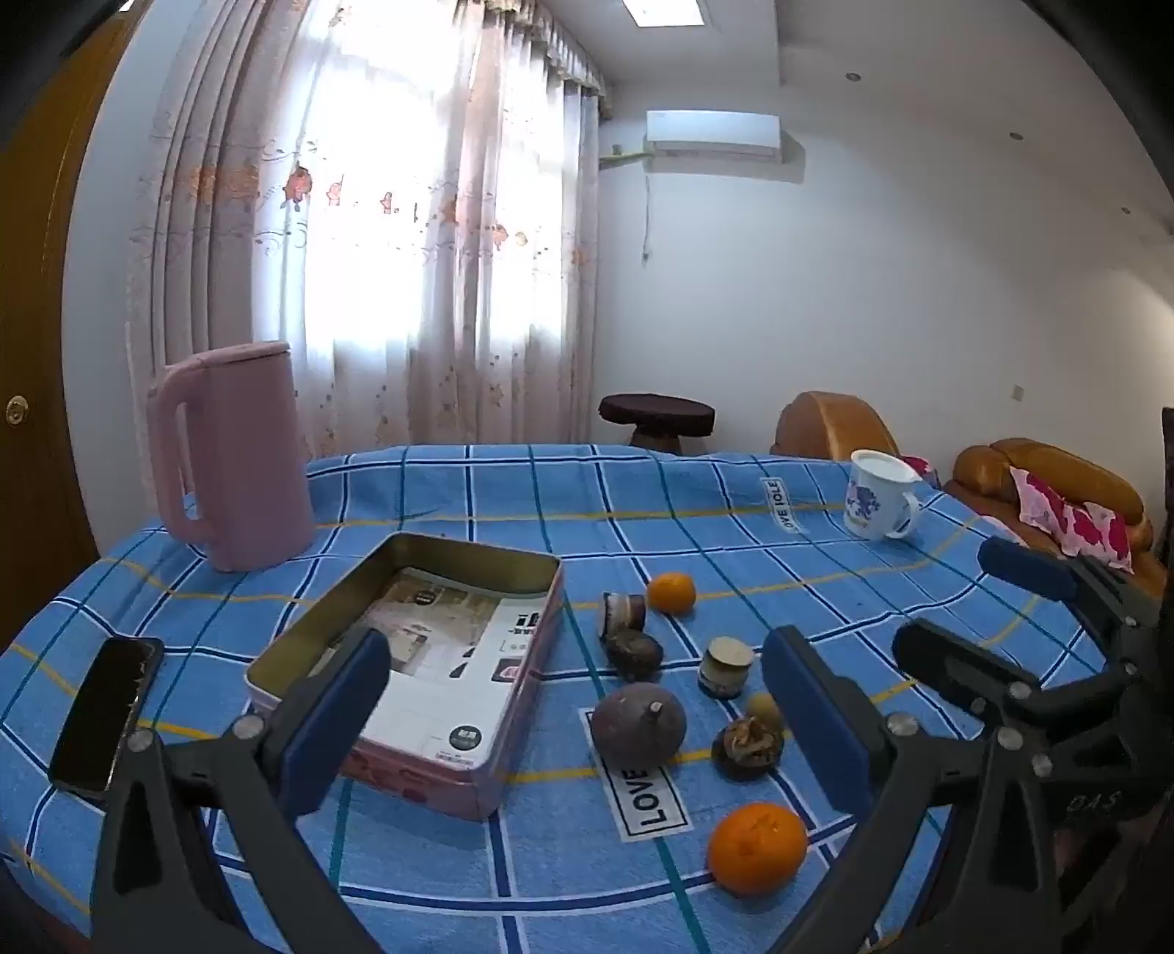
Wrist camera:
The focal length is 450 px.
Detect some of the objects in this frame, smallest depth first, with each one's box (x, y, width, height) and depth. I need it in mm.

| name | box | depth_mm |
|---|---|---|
| orange fruit | [707, 803, 101, 93] | 135 |
| small cylindrical food piece | [698, 636, 56, 63] | 259 |
| small cylindrical food piece | [597, 592, 49, 48] | 308 |
| pink plastic pitcher | [147, 341, 168, 231] | 344 |
| orange fruit | [646, 572, 50, 43] | 349 |
| white floral mug | [844, 450, 77, 90] | 471 |
| brown leather sofa | [770, 391, 130, 69] | 1454 |
| brown round stool | [599, 393, 116, 62] | 2154 |

